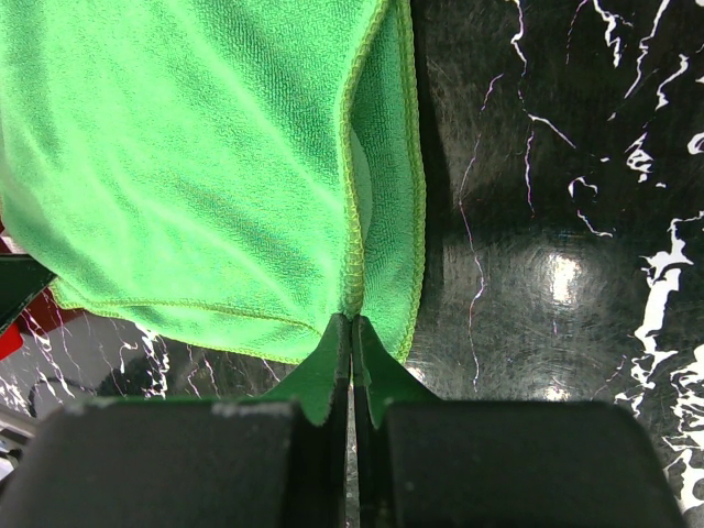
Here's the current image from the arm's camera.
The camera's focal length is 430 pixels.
In this image, which is closer: point (94, 140) or point (501, 310)? point (501, 310)
Looking at this photo, is point (353, 180) farther from the camera than point (103, 70)? no
Quick one: depth of point (78, 152) (cm)? Number only. 22.8
How far is point (520, 88) from me, looking through this camera (cm)? Number only. 13.3
How far away does point (361, 62) sit from the point where this was shot (cm)? Number only. 14.5
Can you estimate how far point (520, 88) is from point (103, 70) (cm)? Number only. 18.1
